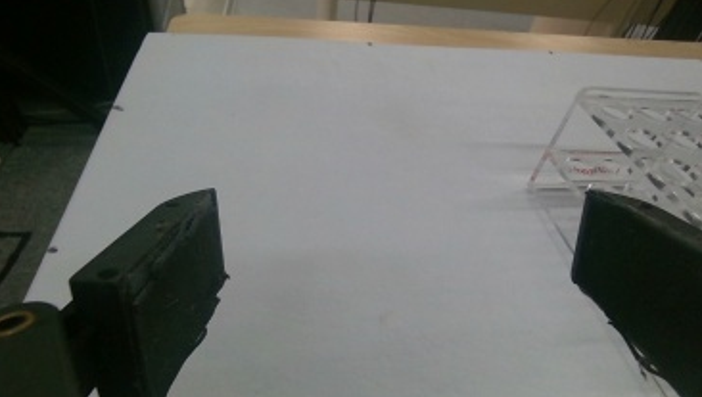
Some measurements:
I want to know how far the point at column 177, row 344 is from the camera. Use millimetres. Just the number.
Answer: 75
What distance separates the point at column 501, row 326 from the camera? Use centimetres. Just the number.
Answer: 19.5
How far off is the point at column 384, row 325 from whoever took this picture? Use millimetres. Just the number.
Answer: 188
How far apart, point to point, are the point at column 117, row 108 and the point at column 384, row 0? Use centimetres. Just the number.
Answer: 143.1
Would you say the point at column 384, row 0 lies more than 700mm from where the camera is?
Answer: yep
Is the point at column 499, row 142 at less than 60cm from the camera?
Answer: yep
